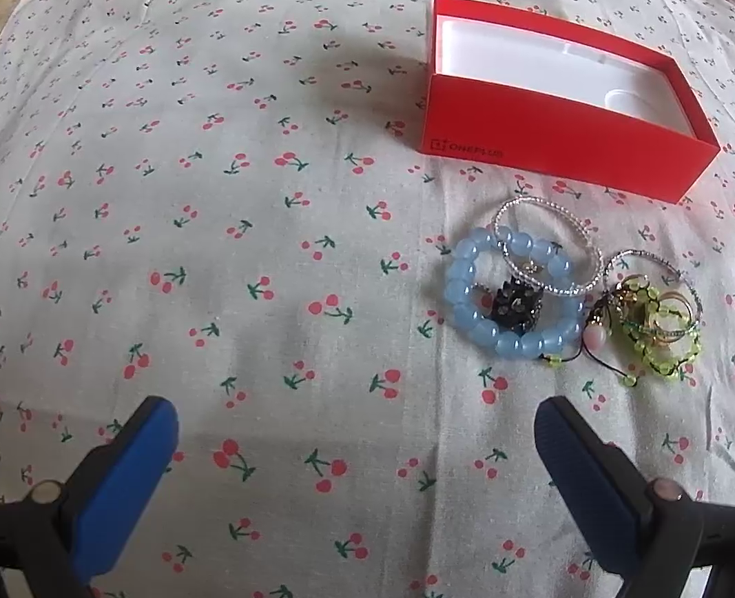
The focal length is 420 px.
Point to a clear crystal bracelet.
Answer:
[578,234]

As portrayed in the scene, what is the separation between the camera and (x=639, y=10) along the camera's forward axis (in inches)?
12.31

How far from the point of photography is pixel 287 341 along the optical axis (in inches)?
6.92

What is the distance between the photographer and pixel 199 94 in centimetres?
24.7

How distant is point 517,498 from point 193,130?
257 millimetres

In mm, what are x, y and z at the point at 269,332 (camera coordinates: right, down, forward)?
(-42, 14, 177)

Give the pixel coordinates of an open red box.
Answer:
(565, 145)

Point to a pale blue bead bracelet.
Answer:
[473,308]

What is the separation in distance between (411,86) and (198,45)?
17.7 centimetres

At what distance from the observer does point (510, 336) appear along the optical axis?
177 millimetres

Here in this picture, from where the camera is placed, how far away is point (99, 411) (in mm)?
158

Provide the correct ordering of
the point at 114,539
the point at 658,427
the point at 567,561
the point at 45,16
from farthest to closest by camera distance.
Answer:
the point at 45,16
the point at 658,427
the point at 567,561
the point at 114,539

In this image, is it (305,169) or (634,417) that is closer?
(634,417)

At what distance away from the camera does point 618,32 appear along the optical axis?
0.990 ft

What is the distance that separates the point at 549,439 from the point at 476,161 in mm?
173

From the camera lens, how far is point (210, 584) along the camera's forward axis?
0.13 m

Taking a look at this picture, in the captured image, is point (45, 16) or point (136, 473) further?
point (45, 16)

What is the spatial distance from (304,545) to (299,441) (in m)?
0.04

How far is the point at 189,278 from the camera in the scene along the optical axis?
186mm

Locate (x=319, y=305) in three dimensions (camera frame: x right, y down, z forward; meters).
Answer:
(-0.021, 0.003, 0.183)
